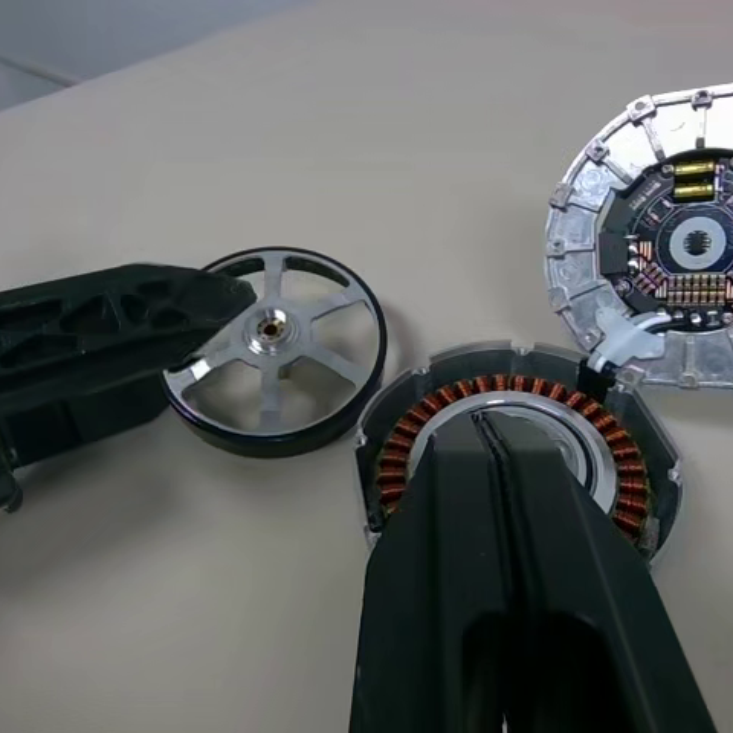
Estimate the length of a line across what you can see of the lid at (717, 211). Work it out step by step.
True span ≈ 8.5 cm
Opposite edges: (711, 387), (723, 86)
Apparent span = √((723 - 711)² + (387 - 86)²) = 301 px
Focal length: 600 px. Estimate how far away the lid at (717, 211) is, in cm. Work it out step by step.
Depth = focal length × true span / apparent span = 600 × 8.5 / 301 = 16.9 cm
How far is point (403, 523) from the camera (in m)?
0.070
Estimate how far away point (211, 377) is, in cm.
21.5
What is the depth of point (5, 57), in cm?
93.7
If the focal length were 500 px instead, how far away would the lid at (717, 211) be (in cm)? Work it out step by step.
Depth = focal length × true span / apparent span = 500 × 8.5 / 301 = 14.1 cm
